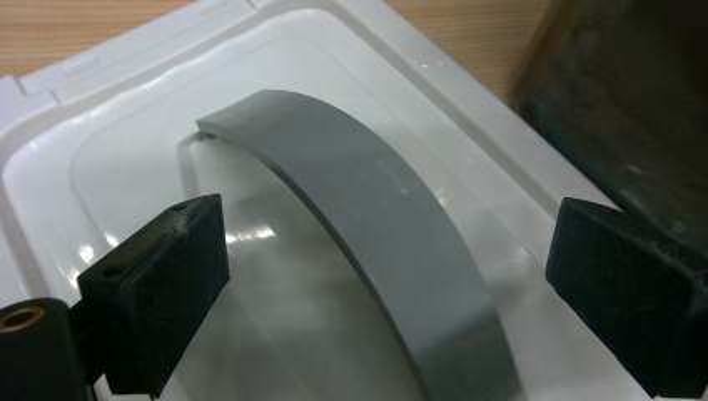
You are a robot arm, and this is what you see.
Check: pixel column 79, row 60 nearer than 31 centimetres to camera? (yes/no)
Yes.
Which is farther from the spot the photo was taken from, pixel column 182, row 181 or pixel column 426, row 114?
pixel column 426, row 114
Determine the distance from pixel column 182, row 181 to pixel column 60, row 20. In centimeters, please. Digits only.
9.9
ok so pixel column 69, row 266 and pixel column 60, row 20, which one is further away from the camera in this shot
pixel column 60, row 20
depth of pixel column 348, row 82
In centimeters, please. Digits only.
14.6
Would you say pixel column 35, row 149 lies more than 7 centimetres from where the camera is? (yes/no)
Yes.
